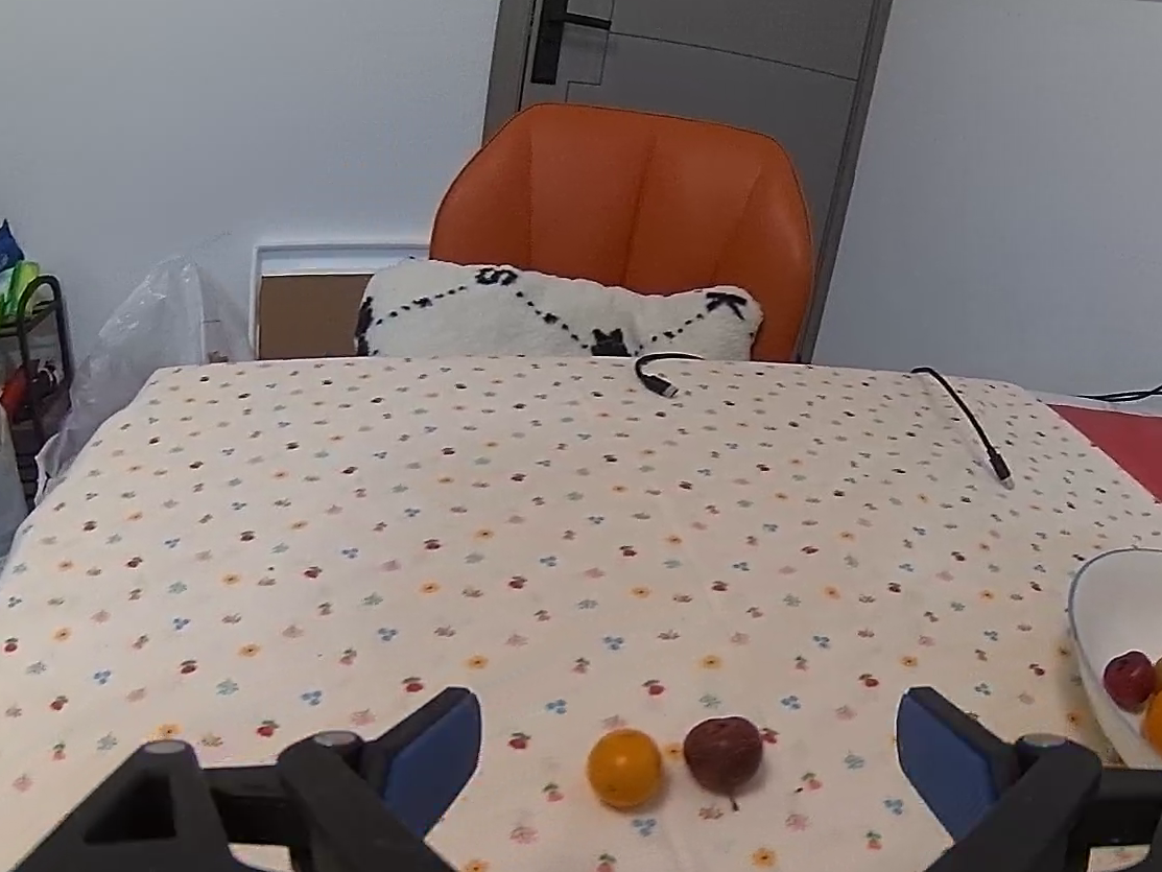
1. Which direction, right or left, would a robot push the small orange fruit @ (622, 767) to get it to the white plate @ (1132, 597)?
right
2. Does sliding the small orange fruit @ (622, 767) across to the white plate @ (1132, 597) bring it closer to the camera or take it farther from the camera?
farther
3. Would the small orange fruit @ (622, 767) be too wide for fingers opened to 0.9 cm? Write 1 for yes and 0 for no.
1
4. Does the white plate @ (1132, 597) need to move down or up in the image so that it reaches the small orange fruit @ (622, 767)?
down
